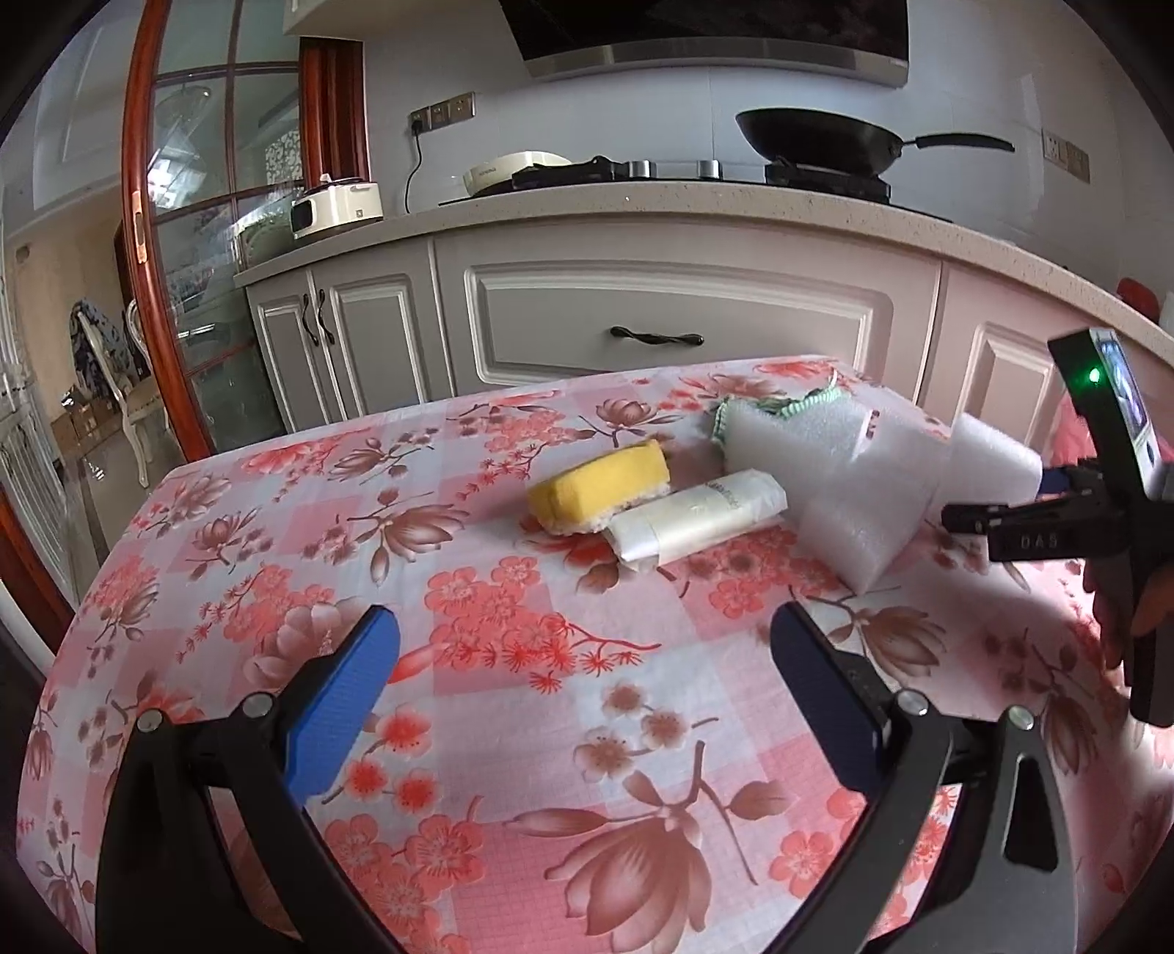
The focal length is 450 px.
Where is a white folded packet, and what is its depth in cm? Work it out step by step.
Pixel: (698, 525)
Opposite edges: (685, 489), (707, 548)
Size in the image = sqrt((707 - 685)**2 + (548 - 489)**2) = 63 px
Actual size ~ 3.1 cm
Distance from the camera = focal length * actual size / size in the image = 450 * 3.1 / 63 = 22.1 cm
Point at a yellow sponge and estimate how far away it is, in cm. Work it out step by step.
Pixel: (599, 485)
Opposite edges: (535, 519), (667, 465)
Size in the image = sqrt((667 - 535)**2 + (519 - 465)**2) = 143 px
Actual size ~ 7.2 cm
Distance from the camera = focal length * actual size / size in the image = 450 * 7.2 / 143 = 22.7 cm
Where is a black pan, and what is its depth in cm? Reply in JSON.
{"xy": [822, 144], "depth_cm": 47.2}
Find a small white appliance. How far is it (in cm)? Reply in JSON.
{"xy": [334, 210], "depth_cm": 93.5}
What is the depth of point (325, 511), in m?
0.27
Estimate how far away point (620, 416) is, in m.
0.36
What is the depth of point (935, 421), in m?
0.34
